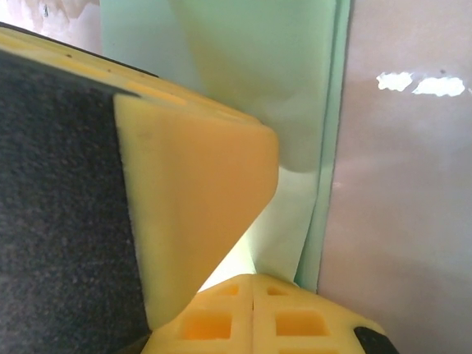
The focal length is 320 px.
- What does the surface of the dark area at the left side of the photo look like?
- It has a grainy, speckled texture.
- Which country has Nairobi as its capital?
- Kenya
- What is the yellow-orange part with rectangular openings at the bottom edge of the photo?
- It looks like part of the gripper the camera is attached to.
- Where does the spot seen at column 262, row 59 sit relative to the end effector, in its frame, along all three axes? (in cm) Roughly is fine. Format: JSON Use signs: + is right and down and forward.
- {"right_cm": 0, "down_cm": -6, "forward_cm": 1}
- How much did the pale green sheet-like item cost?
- Can't tell from the photo.
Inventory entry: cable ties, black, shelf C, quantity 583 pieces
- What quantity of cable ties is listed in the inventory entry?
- 583 pieces
